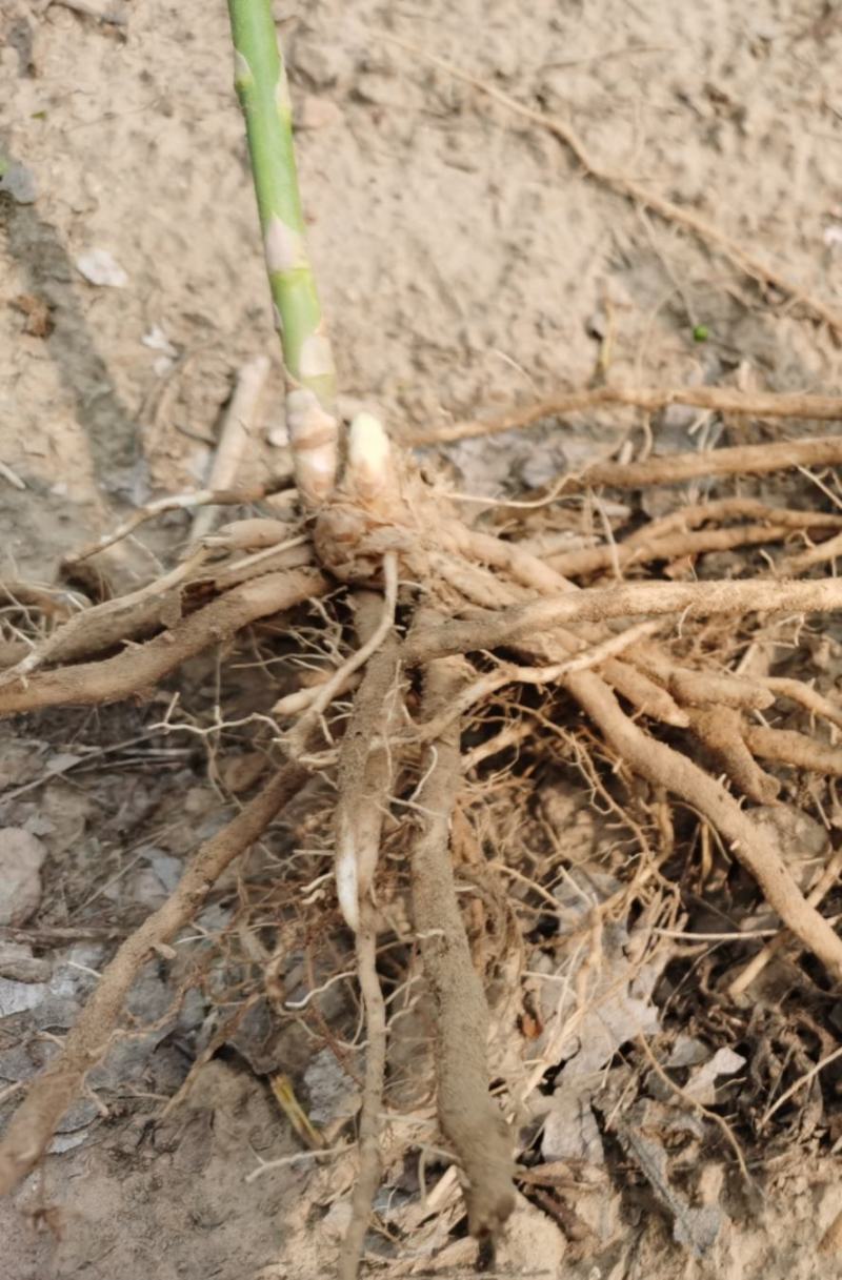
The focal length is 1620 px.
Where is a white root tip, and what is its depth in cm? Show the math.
Position in the image: (347, 885)
Edge pixels: (348, 837), (354, 932)
Span in the image = √((354 - 348)² + (932 - 837)²) = 95 px
True span ≈ 1.7 cm
Depth = focal length × true span / span in the image = 1620 × 1.7 / 95 = 29.0 cm
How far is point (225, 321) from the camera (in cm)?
37.7
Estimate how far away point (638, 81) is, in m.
0.383
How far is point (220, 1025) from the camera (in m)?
0.318
